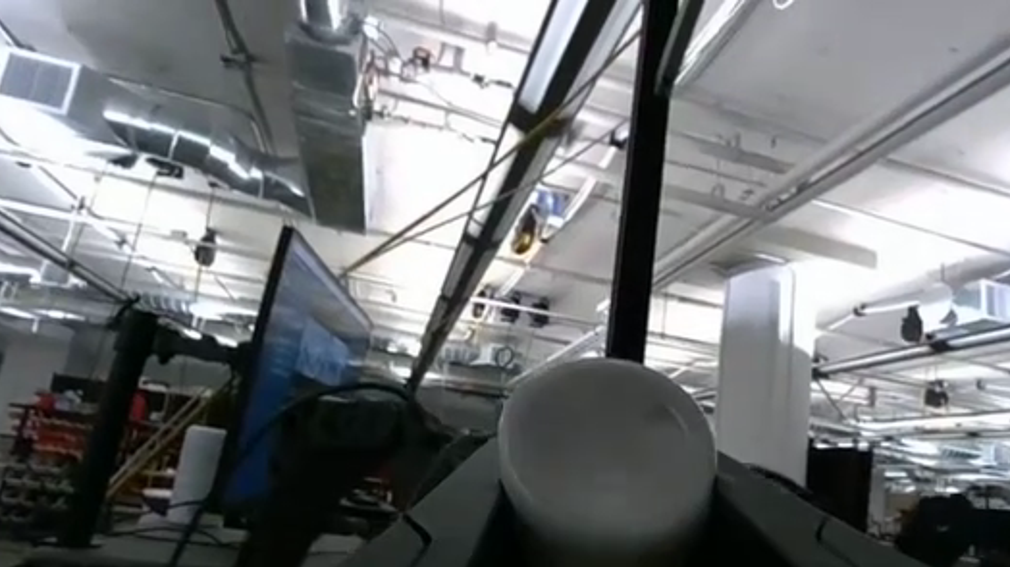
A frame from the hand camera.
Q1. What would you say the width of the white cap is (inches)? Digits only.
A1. 1.2

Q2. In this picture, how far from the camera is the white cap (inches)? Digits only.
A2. 3.4

